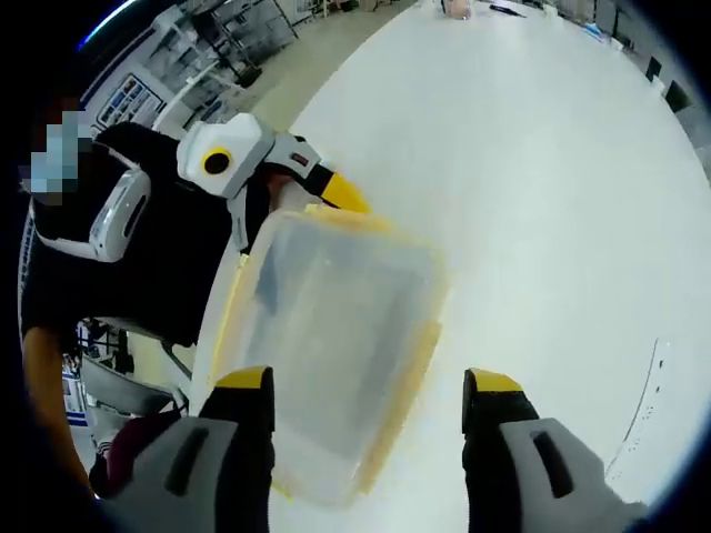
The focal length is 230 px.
(1) Does the surface at (342, 353) lie farther from the camera than the surface at (292, 280)? True or false?
Solution: false
(2) Distance of the surface at (504, 273) from the lens (millimetres)?
Solution: 181
(3) distance camera the surface at (526, 329)
Give it in millimetres.
Solution: 164
(4) Distance of the surface at (526, 213) from the lens (millimetres)?
Solution: 187
